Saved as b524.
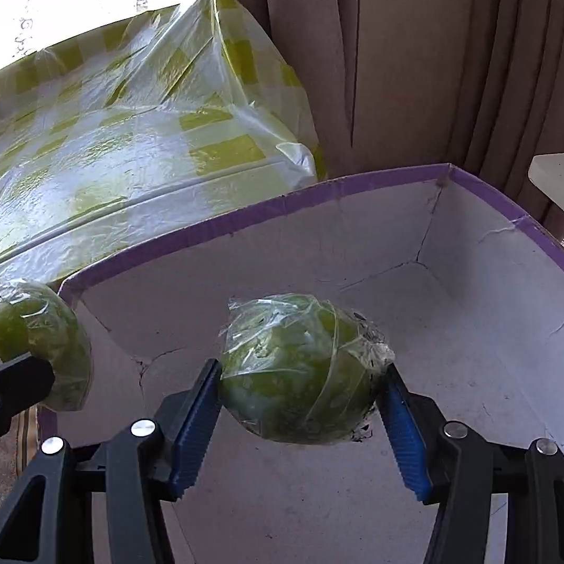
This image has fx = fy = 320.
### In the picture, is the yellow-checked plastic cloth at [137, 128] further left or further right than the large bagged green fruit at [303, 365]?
Left.

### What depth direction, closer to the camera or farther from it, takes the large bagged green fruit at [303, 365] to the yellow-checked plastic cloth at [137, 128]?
Farther.

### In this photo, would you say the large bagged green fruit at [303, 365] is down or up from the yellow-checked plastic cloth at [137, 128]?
Down.

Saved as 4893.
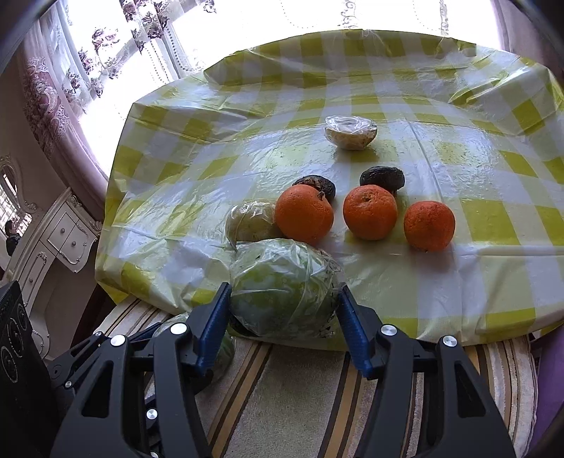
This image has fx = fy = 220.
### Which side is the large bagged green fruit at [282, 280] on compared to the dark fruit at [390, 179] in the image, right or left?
Left.

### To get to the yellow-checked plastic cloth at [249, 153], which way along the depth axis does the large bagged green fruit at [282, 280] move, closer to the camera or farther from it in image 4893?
Farther.

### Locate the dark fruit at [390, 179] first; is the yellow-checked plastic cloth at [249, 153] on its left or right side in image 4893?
Left.

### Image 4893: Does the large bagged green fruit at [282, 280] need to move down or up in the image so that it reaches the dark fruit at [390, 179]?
Up.

